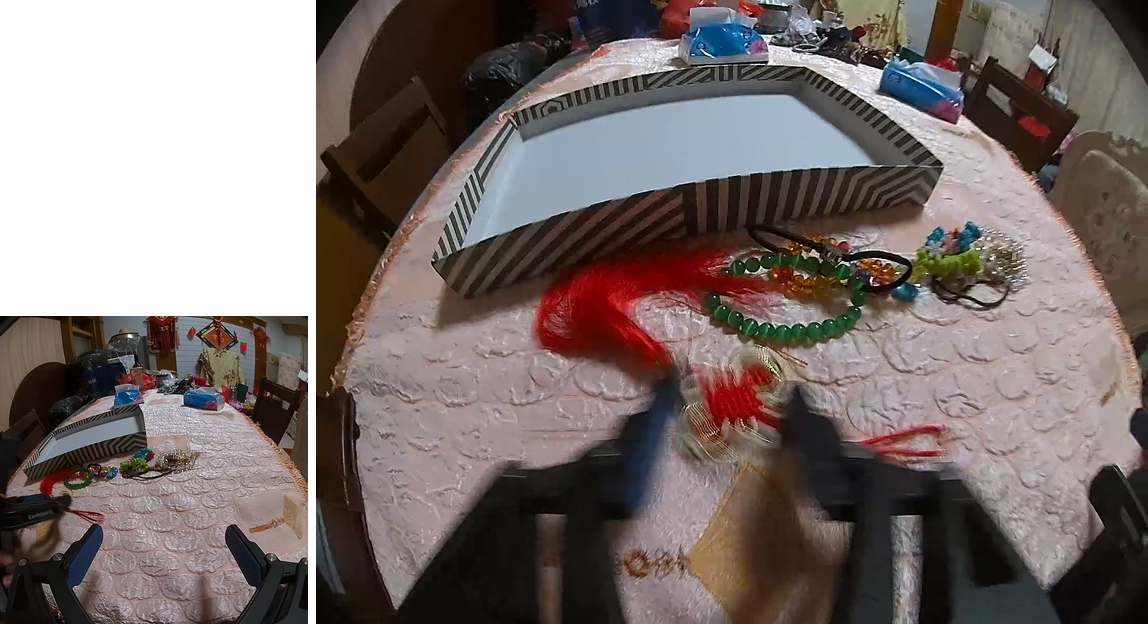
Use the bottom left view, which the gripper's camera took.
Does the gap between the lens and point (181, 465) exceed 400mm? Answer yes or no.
No
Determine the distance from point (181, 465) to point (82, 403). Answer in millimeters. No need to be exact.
1182
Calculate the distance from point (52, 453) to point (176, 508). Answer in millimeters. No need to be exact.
405
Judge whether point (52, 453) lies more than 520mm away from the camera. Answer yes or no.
No
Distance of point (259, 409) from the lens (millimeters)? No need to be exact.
775
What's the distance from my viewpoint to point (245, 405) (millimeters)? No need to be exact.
1606
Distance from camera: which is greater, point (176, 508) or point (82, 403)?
point (82, 403)
